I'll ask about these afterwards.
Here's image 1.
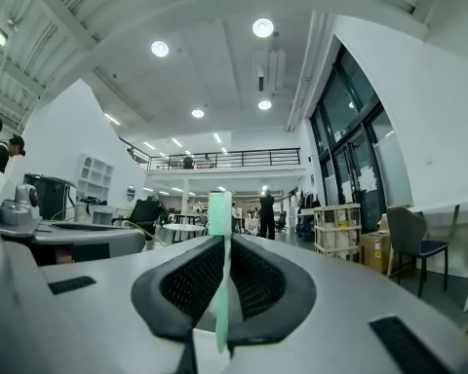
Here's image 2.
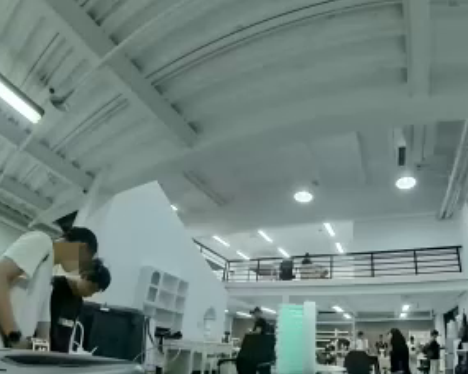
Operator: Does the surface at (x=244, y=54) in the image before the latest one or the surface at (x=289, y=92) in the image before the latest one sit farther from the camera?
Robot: surface at (x=289, y=92) in the image before the latest one
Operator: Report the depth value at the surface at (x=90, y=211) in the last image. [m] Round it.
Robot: 2.9
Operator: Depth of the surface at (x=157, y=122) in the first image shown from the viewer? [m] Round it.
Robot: 6.7
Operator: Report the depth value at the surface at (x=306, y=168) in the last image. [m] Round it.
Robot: 6.6
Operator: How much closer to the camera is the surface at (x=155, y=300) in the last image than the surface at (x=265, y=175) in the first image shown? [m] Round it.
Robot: 1.8
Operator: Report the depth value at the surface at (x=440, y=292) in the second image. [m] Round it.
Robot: 4.3
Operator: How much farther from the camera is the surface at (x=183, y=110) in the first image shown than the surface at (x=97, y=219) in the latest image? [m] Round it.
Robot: 3.0
